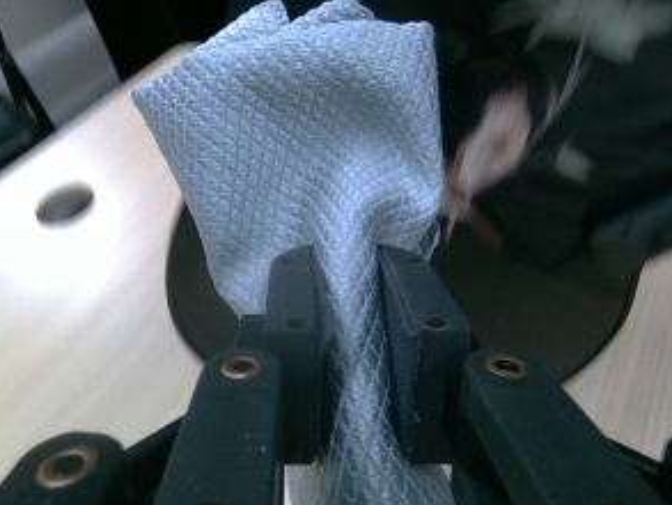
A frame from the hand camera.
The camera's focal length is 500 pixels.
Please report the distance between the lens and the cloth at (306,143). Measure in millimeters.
Somewhere near 113 millimeters.

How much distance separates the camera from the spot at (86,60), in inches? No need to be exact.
Around 61 inches.

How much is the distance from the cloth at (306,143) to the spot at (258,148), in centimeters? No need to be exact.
Around 1 centimeter.

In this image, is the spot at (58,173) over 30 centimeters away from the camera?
yes

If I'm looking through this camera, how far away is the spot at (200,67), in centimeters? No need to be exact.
Maybe 11 centimeters.

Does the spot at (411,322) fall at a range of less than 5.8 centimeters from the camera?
no

